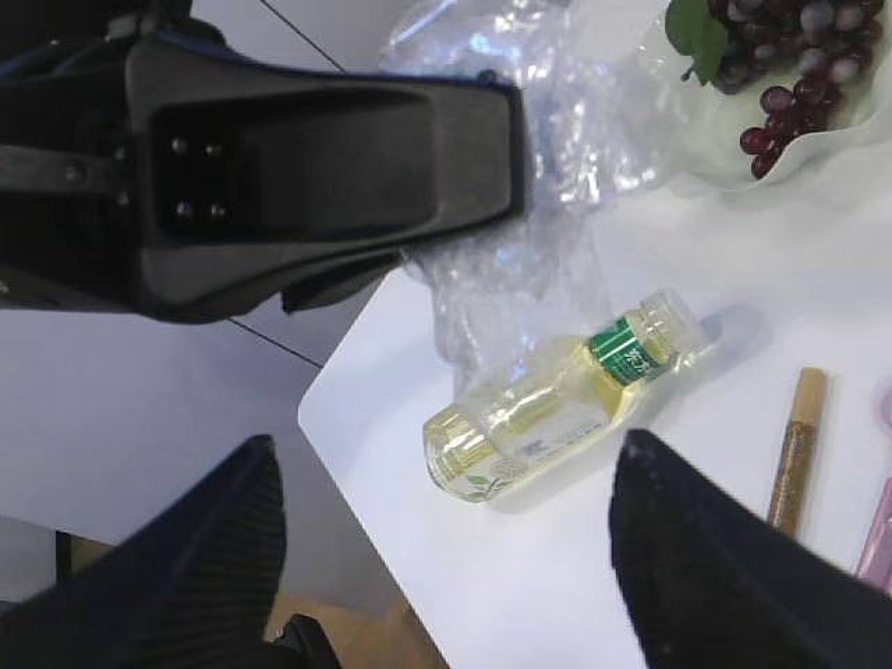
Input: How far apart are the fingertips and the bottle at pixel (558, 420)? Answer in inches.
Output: 13.3
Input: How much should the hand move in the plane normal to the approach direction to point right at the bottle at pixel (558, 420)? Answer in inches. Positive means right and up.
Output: [3.2, -7.1]
